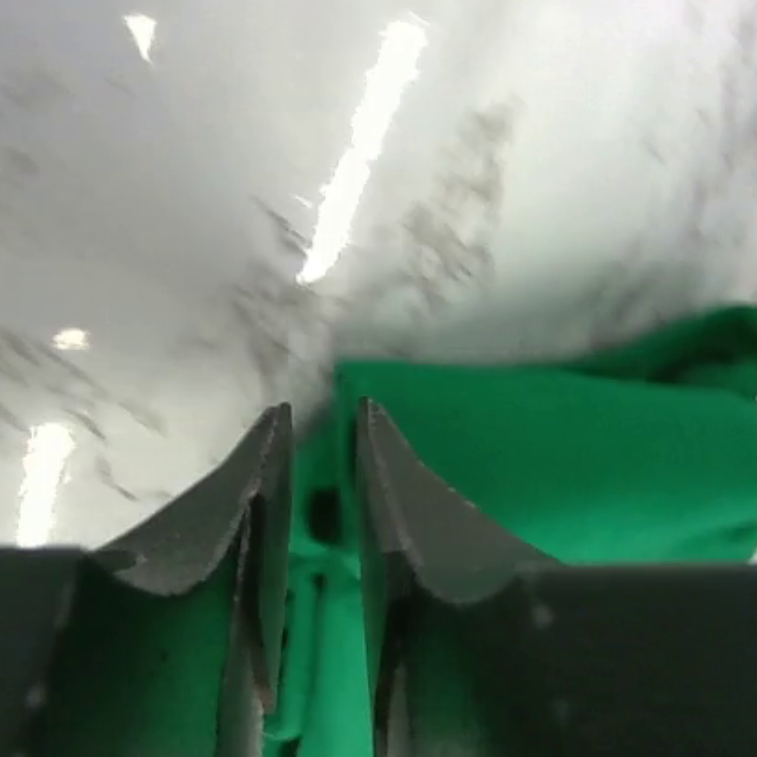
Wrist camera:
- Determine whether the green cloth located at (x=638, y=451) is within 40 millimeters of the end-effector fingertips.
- No
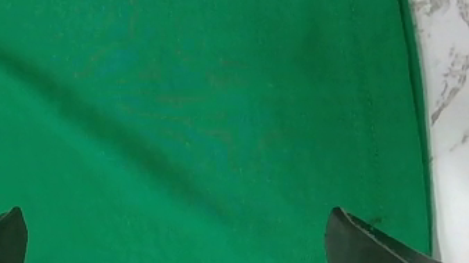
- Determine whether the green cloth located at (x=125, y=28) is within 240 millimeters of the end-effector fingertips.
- Yes
